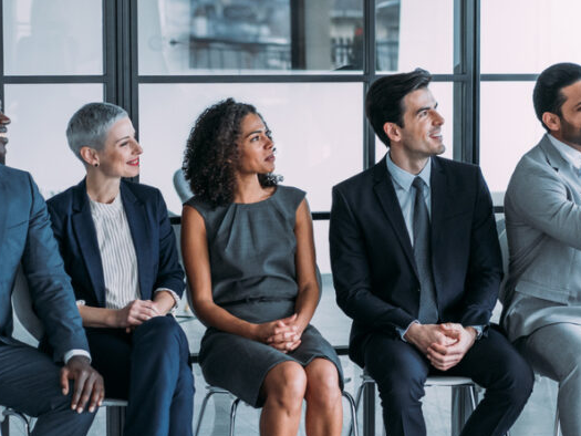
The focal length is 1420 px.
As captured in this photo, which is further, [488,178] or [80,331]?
[488,178]

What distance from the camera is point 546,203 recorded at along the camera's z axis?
4264mm

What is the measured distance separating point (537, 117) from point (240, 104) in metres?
1.04

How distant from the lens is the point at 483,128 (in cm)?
476

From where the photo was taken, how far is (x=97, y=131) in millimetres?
4234

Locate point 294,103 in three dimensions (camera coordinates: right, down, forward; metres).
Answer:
(0.01, -0.37, 4.60)

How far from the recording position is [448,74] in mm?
4710

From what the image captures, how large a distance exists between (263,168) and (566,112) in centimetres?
96

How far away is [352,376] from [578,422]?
2.91ft

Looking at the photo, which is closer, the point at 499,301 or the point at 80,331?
the point at 80,331

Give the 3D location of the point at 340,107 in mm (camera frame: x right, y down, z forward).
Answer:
(163, -361, 4645)

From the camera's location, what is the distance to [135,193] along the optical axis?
4.33m

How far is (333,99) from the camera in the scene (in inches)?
182

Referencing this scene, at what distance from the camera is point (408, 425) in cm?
412

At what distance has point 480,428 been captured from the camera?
4197mm

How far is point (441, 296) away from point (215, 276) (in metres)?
0.69

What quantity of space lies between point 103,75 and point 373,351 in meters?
1.20

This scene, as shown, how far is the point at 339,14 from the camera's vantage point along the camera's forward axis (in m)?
4.60

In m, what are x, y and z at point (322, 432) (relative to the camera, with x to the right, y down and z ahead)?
(0.09, 0.61, 4.08)

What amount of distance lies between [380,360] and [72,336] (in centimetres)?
88
